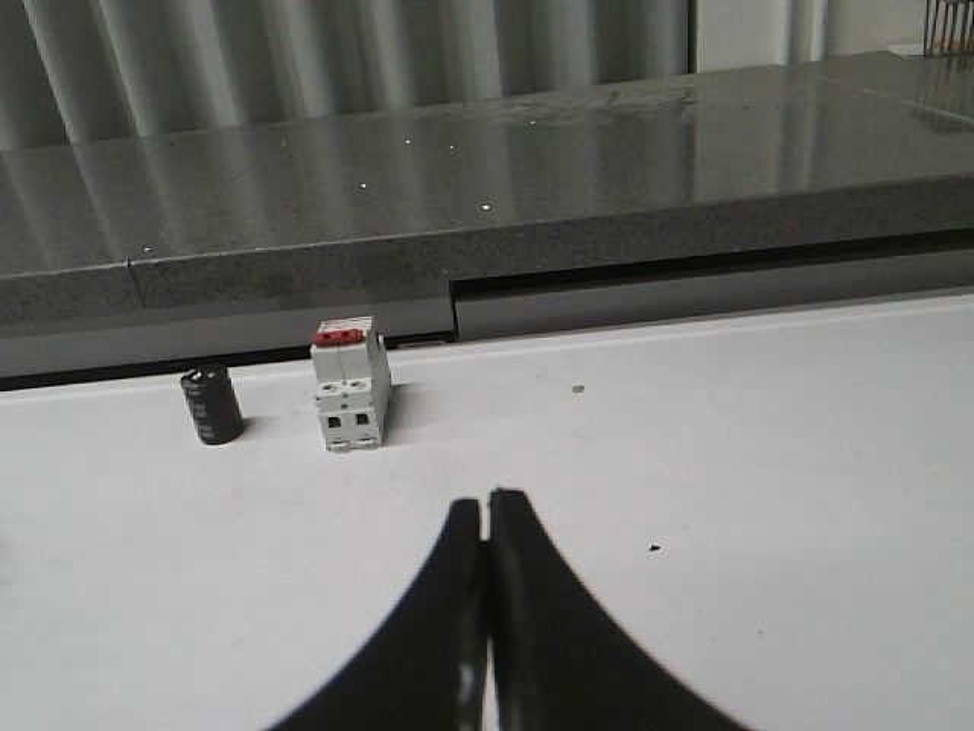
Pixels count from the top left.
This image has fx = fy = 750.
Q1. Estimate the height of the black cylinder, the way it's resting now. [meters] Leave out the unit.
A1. 0.046

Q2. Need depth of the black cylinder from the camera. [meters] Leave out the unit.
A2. 0.484

